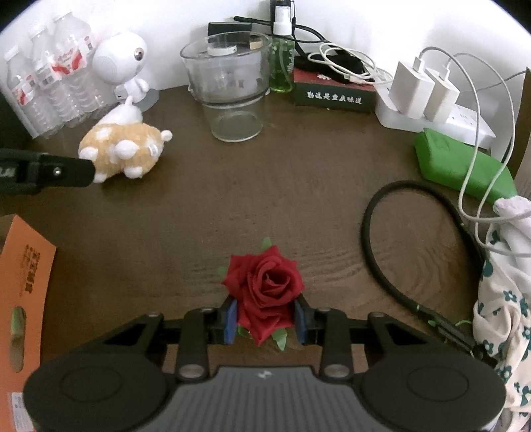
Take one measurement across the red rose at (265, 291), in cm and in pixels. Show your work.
Actual size ~ 4.4 cm
Opposite edges: (252, 255), (280, 328)
Apparent size = sqrt((280 - 252)**2 + (328 - 255)**2) = 78 px
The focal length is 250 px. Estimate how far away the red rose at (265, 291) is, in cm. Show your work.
Distance from the camera = focal length * actual size / apparent size = 250 * 4.4 / 78 = 14.1 cm
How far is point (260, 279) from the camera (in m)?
0.130
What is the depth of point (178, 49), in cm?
27.7
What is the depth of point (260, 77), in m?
0.192
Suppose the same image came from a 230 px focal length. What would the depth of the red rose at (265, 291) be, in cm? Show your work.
Distance from the camera = focal length * actual size / apparent size = 230 * 4.4 / 78 = 13.0 cm
